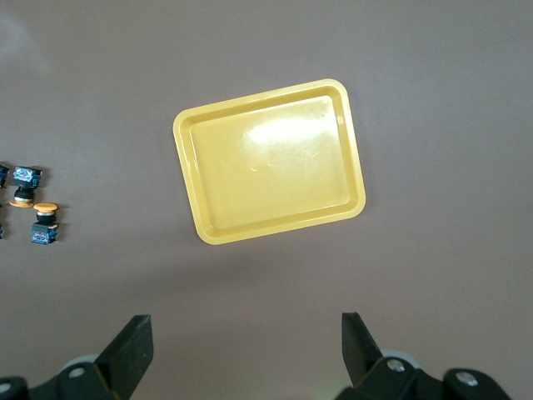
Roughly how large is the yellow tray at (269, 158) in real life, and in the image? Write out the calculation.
Real size ≈ 33.4 cm
Edges: (185, 181), (356, 144)
Size in the image = √((356 - 185)² + (181 - 144)²) = 175 px
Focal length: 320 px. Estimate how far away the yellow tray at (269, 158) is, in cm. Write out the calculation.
Distance = focal length × real size / size in the image = 320 × 33.4 / 175 = 61.1 cm
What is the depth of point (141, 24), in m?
0.612
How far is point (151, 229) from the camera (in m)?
0.660
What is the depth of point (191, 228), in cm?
65.7
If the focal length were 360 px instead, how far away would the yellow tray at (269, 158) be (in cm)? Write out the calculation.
Distance = focal length × real size / size in the image = 360 × 33.4 / 175 = 68.7 cm
